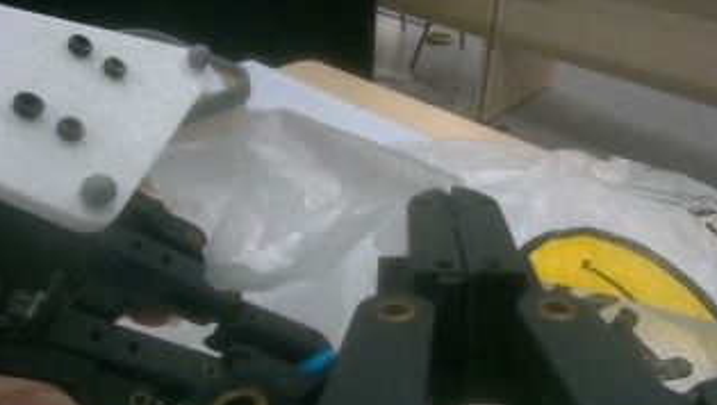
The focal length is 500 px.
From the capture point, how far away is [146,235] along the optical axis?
0.564 feet

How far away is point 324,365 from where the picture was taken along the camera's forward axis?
0.184m

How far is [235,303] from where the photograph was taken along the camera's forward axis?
0.184 meters

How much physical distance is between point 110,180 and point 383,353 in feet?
0.234

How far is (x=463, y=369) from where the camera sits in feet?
0.263

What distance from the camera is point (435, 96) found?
2.146 meters

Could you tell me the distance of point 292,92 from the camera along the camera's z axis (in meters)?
0.603

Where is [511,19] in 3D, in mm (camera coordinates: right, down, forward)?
(535, -643, 1683)

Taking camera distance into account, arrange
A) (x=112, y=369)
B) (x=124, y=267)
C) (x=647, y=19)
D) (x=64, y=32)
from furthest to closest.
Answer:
(x=647, y=19)
(x=124, y=267)
(x=112, y=369)
(x=64, y=32)

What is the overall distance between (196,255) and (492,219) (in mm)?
118

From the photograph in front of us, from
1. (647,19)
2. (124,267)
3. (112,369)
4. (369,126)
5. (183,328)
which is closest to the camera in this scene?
(112,369)

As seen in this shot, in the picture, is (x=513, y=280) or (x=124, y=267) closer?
(x=513, y=280)

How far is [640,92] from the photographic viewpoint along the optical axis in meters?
2.252

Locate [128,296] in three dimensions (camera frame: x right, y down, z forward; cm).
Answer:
(-7.5, 3.1, 17.0)

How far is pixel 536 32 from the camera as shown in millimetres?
1647

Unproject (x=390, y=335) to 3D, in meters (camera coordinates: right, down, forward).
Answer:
(0.004, 0.017, 0.065)

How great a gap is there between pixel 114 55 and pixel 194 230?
8.0 centimetres

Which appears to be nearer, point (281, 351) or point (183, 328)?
point (281, 351)

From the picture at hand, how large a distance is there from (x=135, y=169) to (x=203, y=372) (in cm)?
7.9

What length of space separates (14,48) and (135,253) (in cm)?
7.2

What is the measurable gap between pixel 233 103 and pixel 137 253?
255mm

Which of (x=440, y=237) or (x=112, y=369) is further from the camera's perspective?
(x=112, y=369)

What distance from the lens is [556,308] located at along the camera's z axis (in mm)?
70
